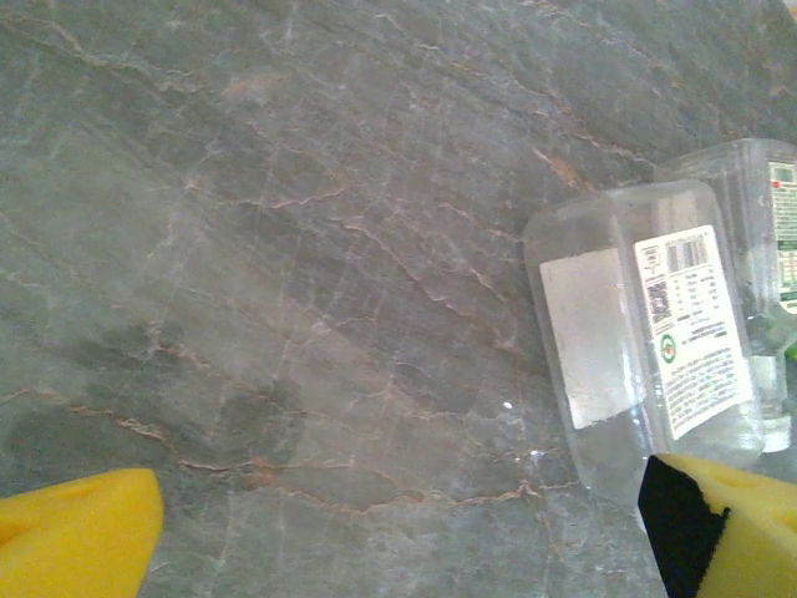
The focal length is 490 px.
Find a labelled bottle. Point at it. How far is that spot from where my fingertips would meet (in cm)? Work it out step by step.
Where the fingertips would meet: pixel (398, 481), depth ≈ 9.4 cm
Labelled bottle: pixel (638, 304), depth ≈ 20.0 cm
Forward = object depth - fingertip depth = 20.0 - 9.4 = 10.6 cm
Right of the fingertips ≈ 10.0 cm
Down from the fingertips ≈ -3.3 cm
Distance = sqrt(forward^2 + right^2 + down^2) = sqrt(10.6^2 + 10.0^2 + (-3.3)^2) = 14.9 cm
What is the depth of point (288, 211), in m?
0.189
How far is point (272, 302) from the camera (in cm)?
18.2
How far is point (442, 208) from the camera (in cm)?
22.2
